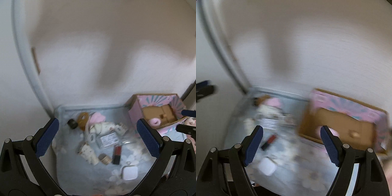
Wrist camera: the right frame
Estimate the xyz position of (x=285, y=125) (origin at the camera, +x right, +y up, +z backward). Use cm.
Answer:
(-3.0, -9.5, -31.1)

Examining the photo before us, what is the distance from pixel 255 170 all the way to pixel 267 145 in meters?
0.101

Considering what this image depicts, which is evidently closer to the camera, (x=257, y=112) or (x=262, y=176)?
(x=262, y=176)

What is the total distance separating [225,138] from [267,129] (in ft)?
0.640

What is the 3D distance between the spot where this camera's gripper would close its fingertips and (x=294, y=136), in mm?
185

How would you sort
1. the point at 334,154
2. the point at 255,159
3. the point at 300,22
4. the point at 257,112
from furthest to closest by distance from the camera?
the point at 257,112
the point at 255,159
the point at 300,22
the point at 334,154

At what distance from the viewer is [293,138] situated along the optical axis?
0.940 feet

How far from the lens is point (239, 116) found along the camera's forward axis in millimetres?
336

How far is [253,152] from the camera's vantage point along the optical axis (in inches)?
2.78

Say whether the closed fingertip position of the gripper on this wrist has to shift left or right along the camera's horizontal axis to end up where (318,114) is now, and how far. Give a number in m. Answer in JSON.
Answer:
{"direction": "right", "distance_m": 0.092}

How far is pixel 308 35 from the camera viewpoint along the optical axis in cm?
20.1

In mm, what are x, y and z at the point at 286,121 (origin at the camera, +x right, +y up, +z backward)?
(-25, -80, -314)

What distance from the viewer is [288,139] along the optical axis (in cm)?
28.5

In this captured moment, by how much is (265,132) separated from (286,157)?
114mm

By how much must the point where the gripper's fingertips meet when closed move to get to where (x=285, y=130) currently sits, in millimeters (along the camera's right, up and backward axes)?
(-27, -69, -178)

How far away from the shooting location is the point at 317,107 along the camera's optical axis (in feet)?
1.134

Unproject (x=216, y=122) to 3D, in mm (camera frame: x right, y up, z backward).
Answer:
(-334, -103, -286)

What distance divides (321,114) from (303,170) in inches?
8.04

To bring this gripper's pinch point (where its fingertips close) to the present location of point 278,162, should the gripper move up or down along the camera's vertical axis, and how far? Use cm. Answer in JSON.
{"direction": "down", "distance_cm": 15.8}

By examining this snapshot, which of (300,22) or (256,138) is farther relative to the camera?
(300,22)

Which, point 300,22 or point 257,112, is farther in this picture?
point 257,112

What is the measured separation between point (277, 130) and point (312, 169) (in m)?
0.180

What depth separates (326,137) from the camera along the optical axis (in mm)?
89

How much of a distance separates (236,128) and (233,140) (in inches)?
2.02

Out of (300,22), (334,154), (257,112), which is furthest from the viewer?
(257,112)

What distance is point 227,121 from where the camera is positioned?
0.316 meters

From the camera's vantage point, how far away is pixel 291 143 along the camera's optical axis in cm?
27.6
